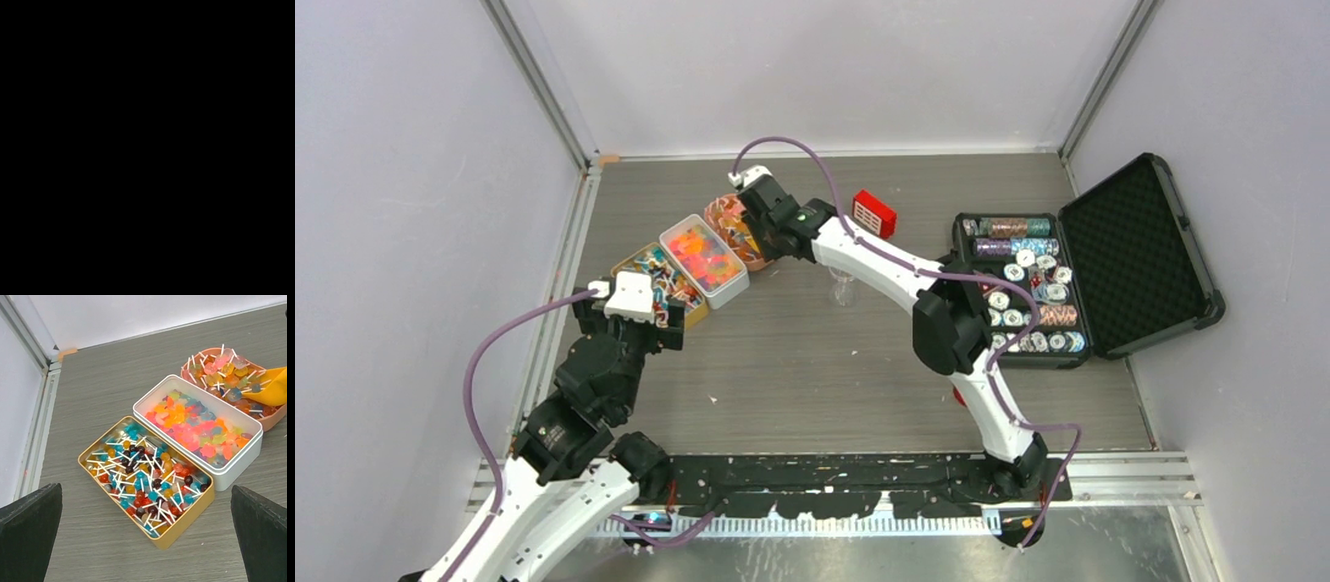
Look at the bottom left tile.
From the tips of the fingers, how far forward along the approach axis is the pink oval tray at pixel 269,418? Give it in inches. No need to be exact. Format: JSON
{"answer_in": 9}

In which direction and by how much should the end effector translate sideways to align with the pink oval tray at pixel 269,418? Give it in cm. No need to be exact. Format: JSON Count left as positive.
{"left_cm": -18}

